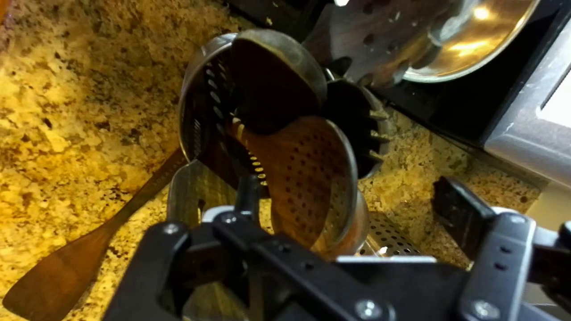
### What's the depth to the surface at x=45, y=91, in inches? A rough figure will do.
14 in

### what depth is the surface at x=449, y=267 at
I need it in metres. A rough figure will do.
0.09 m

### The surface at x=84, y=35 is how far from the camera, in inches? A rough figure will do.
13 in

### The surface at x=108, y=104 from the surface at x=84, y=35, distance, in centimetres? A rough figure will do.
7 cm

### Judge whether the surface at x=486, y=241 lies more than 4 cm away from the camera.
yes

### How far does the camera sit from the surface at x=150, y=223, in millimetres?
431 mm

